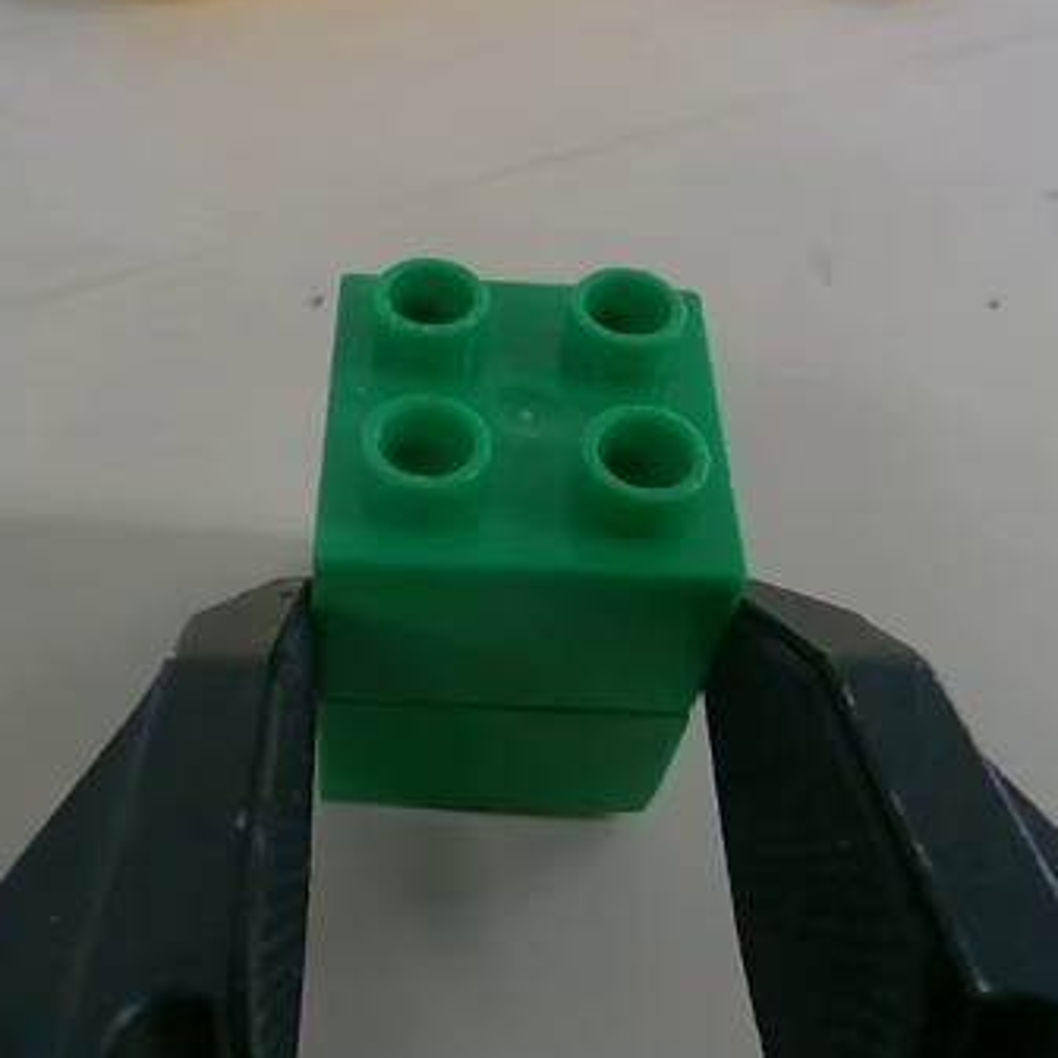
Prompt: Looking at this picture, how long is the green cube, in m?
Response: Approximately 0.045 meters

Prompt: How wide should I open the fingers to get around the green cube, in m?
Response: Approximately 0.031 meters

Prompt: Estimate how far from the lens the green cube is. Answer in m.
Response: Approximately 0.090 meters

